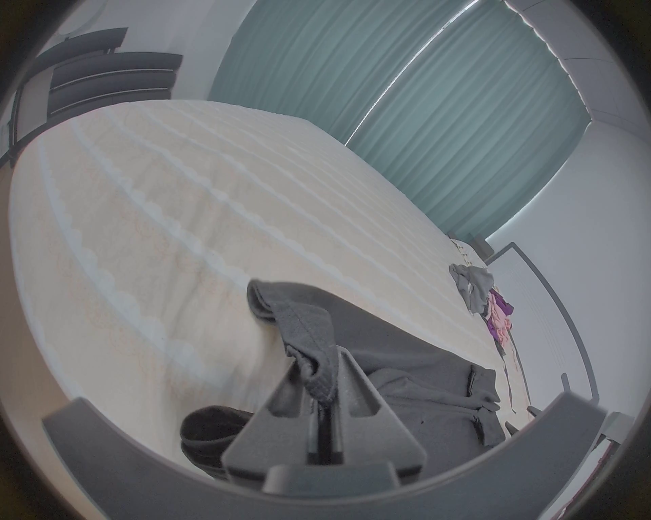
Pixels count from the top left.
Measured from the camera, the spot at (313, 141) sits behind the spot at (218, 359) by 53.7 cm.
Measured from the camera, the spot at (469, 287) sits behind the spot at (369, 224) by 13.5 cm.
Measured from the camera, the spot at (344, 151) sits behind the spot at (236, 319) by 78.7 cm.
